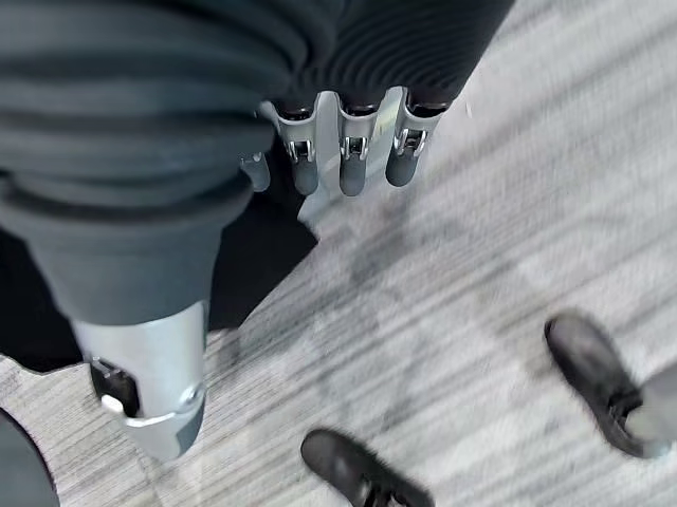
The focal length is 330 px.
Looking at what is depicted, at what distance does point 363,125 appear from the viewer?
127 mm

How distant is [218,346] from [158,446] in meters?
0.43

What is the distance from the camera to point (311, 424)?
0.47 metres

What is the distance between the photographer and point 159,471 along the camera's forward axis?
50.7cm

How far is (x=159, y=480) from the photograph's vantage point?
507mm

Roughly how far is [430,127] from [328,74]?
69mm

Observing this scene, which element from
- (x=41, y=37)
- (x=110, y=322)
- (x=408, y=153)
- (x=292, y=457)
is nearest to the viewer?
(x=41, y=37)

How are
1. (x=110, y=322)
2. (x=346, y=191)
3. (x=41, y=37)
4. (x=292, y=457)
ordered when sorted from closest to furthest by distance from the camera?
(x=41, y=37) < (x=110, y=322) < (x=346, y=191) < (x=292, y=457)

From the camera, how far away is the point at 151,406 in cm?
6.7

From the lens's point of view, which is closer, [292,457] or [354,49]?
[354,49]

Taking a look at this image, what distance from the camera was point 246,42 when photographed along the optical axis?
0.04 m

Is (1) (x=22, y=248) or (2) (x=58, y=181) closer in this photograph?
(2) (x=58, y=181)

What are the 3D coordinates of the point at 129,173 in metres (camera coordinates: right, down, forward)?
(-0.024, -0.012, 0.042)

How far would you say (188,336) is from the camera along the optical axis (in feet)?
0.20

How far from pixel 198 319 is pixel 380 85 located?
0.06 meters

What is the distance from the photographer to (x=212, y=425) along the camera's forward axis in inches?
19.32

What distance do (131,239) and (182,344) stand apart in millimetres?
23

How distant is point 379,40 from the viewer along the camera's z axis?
0.06m

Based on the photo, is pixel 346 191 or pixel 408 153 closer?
pixel 408 153

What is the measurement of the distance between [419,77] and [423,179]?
395 millimetres

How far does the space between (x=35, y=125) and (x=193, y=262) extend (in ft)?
0.08

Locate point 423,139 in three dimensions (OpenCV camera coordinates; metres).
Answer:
(0.042, -0.054, 0.140)

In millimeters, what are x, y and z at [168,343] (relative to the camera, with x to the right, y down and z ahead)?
(-27, 13, 58)
